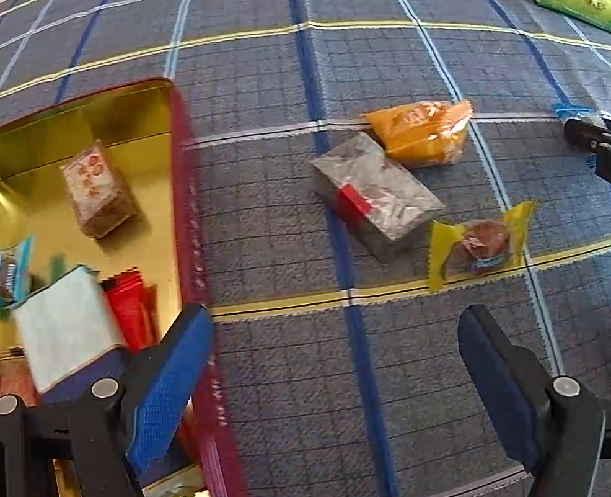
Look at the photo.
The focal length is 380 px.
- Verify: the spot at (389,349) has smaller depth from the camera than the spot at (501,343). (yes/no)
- no
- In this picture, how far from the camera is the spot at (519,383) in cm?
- 7.1 cm
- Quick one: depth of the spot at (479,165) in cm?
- 21.5 cm
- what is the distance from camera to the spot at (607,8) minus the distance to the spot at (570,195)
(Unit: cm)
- 5.8 cm
